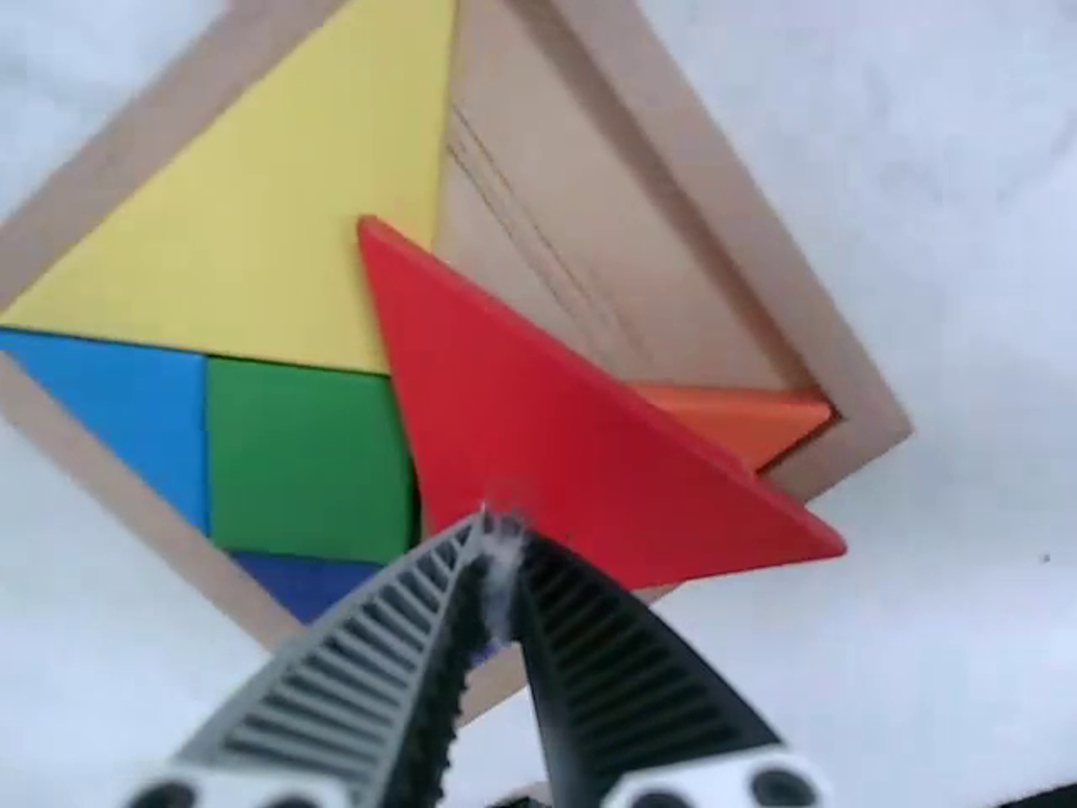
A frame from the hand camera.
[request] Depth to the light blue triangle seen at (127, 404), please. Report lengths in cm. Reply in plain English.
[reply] The camera is separated from the light blue triangle seen at (127, 404) by 13.0 centimeters.
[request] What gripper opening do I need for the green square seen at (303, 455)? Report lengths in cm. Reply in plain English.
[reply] The green square seen at (303, 455) measures 3.5 centimeters across.
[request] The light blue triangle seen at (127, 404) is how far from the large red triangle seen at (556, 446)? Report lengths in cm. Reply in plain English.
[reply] Going straight from the large red triangle seen at (556, 446) to the light blue triangle seen at (127, 404) covers 7.3 centimeters.
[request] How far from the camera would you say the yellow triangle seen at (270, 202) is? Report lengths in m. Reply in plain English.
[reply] From the viewpoint of this photo, the yellow triangle seen at (270, 202) is 0.120 meters away.
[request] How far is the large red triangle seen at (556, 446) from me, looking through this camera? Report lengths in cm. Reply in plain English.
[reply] Seen from the camera, the large red triangle seen at (556, 446) lies at a depth of 12.7 centimeters.
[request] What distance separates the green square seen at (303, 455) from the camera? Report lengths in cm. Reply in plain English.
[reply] Looking through the camera, the green square seen at (303, 455) is about 13.3 centimeters away.
